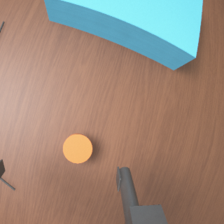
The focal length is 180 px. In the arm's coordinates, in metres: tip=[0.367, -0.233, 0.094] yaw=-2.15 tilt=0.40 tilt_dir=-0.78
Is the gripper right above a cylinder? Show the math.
Cylinder: pixel (77, 148)
Going straight down, the gripper lands at: (63, 155)
Gap right in the image ≈ 0.016 m
Gap up in the image ≈ 0.013 m
Image right, in the arm's axes = (cos(yaw), sin(yaw)) = (cos(-2.15), sin(-2.15)) = (-0.547, -0.837)
Image up, in the arm's axes = (-sin(yaw), cos(yaw)) = (0.837, -0.547)
Move = gap right · image right + gap up · image up = 0.016 · (-0.547, -0.837) + 0.013 · (0.837, -0.547) = (0.002, -0.021) m
Goal = tip + move = (0.367, -0.233) + (0.002, -0.021) = (0.369, -0.254) m
Length of the move = √(0.002² + (-0.021)²) = 0.021 m
Lined up (within 0.02 m)? 0.021 ≥ 0.02, so no
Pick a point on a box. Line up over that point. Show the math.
Box: pixel (136, 24)
Going straight down, the gripper lands at: (63, 155)
Gap right in the image ≈ 0.075 m
Gap up in the image ≈ 0.151 m
Image right, in the arm's axes = (cos(yaw), sin(yaw)) = (cos(-2.15), sin(-2.15)) = (-0.547, -0.837)
Image up, in the arm's axes = (-sin(yaw), cos(yaw)) = (0.837, -0.547)
Move = gap right · image right + gap up · image up = 0.075 · (-0.547, -0.837) + 0.151 · (0.837, -0.547) = (0.085, -0.145) m
Goal = tip + move = (0.367, -0.233) + (0.085, -0.145) = (0.452, -0.378) m
Length of the move = √(0.085² + (-0.145)²) = 0.168 m
Already lined up (within 0.02 m)? 0.168 ≥ 0.02, so no
